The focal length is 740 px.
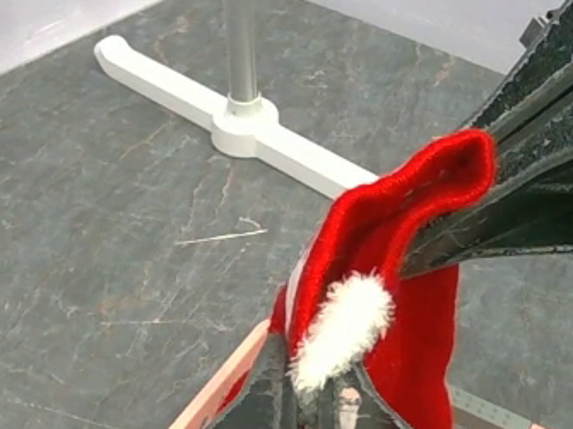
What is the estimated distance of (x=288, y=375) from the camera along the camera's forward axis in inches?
4.63

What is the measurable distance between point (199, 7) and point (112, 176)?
0.315 m

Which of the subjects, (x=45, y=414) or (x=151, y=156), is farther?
(x=151, y=156)

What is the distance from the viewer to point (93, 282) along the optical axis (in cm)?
51.9

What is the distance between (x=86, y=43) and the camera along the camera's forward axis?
77.6 cm

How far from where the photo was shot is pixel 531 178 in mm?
152

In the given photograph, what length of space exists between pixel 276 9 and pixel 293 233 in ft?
1.253

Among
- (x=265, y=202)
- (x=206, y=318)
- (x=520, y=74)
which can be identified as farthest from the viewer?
(x=265, y=202)

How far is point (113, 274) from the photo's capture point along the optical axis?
1.730 feet

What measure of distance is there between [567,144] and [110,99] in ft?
1.974

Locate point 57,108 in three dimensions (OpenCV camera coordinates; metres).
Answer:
(-0.206, -0.095, 0.683)

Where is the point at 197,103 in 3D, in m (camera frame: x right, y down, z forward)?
(-0.077, -0.097, 0.665)

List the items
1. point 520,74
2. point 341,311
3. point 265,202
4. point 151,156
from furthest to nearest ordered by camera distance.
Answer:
point 151,156 > point 265,202 > point 520,74 > point 341,311

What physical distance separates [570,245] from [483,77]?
61.0 cm

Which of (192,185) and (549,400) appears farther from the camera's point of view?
(192,185)

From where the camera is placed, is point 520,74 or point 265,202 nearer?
point 520,74

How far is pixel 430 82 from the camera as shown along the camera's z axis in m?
0.746

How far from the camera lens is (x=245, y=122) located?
631 mm

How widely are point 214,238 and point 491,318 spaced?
210mm

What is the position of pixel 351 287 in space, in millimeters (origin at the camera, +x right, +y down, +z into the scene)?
(11, 12, 122)

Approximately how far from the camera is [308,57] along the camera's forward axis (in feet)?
2.547

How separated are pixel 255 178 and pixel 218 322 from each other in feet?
0.521

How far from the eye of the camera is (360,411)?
9.9 cm
